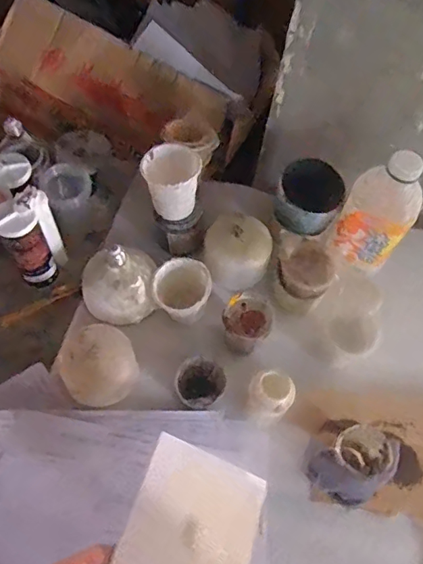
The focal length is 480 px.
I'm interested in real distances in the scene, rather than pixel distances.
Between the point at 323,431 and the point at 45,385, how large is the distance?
0.370m

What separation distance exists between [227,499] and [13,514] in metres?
0.266

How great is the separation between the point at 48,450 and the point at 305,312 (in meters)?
0.393

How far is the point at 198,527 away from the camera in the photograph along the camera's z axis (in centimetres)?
47.5

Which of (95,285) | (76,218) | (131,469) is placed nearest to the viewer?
(131,469)

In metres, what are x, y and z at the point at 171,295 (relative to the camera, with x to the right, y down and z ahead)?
(-0.055, 0.018, 0.664)

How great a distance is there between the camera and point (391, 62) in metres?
0.636

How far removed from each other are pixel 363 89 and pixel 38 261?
511mm

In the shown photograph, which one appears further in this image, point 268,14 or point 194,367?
point 268,14

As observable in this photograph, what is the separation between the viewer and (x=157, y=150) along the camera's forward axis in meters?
0.641

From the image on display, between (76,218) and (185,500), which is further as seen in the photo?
(76,218)

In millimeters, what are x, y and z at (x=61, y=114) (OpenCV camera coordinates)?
(-278, -309, 897)

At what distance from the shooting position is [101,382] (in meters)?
0.599

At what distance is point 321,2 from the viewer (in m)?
0.596

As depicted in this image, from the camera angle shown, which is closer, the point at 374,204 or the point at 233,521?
the point at 233,521

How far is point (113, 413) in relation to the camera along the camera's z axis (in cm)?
62.5

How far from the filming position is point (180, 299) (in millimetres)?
673

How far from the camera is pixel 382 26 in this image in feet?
1.973

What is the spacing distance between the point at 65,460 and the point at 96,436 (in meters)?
0.046

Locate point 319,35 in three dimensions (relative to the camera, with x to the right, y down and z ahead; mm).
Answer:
(141, -320, 631)

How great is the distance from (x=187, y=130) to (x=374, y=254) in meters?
0.324

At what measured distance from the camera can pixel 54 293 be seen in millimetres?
703

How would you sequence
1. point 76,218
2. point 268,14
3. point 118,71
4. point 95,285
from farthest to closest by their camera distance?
point 268,14, point 118,71, point 76,218, point 95,285
